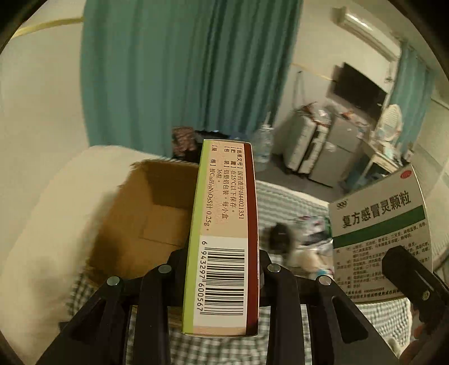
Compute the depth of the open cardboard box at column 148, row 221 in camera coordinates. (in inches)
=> 15.5
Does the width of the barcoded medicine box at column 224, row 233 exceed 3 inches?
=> No
